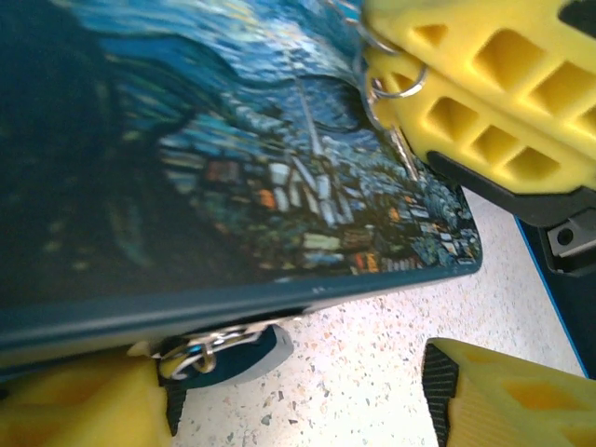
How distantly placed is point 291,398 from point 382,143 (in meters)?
0.098

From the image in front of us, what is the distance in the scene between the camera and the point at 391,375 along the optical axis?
17.8cm

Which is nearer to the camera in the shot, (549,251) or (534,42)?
(534,42)

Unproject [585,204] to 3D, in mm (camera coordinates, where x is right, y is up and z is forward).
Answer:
(68, 4, 85)

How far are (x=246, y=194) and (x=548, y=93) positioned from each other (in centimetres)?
6.5

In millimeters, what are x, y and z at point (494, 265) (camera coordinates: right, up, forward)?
(195, -43, 358)

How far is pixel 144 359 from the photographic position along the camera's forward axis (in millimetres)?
75

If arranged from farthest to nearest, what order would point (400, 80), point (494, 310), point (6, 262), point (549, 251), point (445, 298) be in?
point (494, 310)
point (445, 298)
point (549, 251)
point (400, 80)
point (6, 262)

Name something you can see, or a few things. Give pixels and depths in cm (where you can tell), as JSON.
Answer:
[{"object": "table", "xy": [372, 367], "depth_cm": 17.0}, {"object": "key", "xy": [402, 153], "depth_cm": 8.8}, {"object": "padlock", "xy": [209, 348]}, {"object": "Starry Night box", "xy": [233, 168], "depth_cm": 4.9}]

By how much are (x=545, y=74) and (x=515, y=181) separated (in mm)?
30

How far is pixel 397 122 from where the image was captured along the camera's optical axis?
8.9cm

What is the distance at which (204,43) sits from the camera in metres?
0.054

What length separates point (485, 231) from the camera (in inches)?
15.08

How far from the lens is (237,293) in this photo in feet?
0.141

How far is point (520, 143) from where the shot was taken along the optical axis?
80 mm

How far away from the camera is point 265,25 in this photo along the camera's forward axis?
66mm

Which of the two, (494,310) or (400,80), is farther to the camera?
(494,310)
